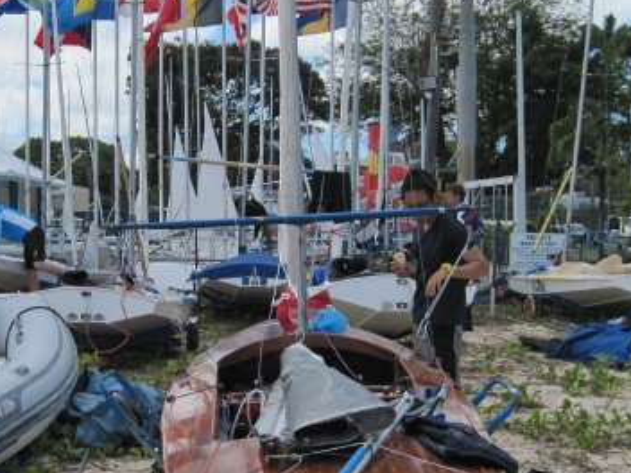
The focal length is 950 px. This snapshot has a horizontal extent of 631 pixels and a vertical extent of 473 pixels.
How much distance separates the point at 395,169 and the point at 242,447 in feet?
52.3

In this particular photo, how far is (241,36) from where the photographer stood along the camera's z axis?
20.2 metres

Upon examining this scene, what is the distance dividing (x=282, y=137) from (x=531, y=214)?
2287 cm

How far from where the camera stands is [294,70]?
271 inches

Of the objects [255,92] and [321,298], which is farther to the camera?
[255,92]

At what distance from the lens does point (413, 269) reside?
259 inches

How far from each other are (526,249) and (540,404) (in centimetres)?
733

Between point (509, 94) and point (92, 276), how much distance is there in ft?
99.4

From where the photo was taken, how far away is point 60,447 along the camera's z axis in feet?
20.1

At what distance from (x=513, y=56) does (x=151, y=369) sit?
3055 cm

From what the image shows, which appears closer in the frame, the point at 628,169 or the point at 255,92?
the point at 628,169

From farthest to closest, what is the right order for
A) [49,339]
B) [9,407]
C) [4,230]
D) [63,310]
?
[4,230], [63,310], [49,339], [9,407]

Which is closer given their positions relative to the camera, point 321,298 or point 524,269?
point 321,298

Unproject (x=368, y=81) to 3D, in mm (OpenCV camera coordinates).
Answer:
(2044, -6084, 37506)

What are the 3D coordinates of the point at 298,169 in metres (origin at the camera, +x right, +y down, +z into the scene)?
(-0.12, -0.46, 6.54)

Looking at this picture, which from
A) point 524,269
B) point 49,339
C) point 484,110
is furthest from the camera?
point 484,110

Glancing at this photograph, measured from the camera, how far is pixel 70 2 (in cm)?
1638

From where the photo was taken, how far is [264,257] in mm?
12026

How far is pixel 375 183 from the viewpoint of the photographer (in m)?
18.1

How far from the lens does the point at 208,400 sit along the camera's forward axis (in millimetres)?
4848

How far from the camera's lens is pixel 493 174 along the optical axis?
1544 inches

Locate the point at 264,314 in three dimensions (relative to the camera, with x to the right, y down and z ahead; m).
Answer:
(-0.71, 1.08, 13.17)

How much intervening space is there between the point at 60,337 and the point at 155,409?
0.86 m
